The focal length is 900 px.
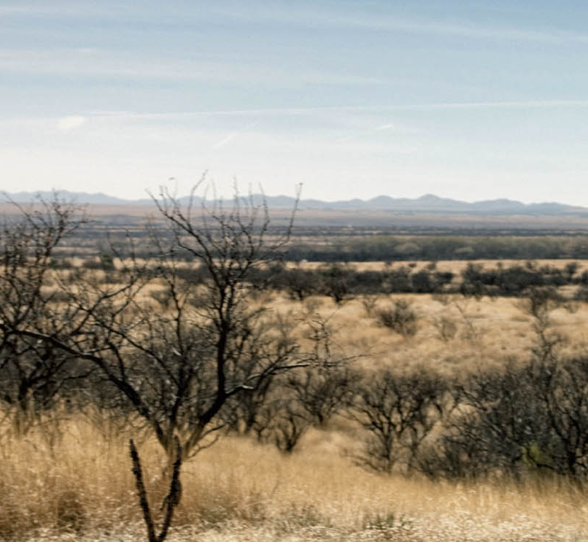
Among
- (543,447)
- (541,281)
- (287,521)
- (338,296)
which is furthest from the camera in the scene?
(541,281)

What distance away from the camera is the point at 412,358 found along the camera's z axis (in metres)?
31.9

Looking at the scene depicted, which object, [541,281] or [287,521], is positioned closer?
[287,521]

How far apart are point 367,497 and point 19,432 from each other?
306 centimetres

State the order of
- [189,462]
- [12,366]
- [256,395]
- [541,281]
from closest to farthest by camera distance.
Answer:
1. [189,462]
2. [12,366]
3. [256,395]
4. [541,281]

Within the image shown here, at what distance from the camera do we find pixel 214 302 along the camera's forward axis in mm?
6271

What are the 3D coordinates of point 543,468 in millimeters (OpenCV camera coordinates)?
(4051, 3217, 14373)

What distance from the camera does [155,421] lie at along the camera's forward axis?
5.73m

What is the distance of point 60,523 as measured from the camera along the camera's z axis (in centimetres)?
672

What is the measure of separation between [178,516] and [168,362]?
11.5 feet

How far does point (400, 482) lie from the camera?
37.7ft

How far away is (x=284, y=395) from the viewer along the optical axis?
24790mm

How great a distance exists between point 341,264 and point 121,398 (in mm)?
66586

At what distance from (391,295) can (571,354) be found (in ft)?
79.4

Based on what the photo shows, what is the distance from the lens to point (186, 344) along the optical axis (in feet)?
22.0

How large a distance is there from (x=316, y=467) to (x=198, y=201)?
19.5ft

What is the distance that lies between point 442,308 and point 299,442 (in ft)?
79.3

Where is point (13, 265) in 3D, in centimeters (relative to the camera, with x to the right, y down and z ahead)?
(-286, -7, 964)

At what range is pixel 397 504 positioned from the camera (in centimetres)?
778

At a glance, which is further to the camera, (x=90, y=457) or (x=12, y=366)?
(x=12, y=366)

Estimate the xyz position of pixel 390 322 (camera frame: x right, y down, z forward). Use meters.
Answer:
(4.27, 2.25, 39.03)

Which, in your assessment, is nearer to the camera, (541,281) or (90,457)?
(90,457)

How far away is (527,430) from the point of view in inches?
630
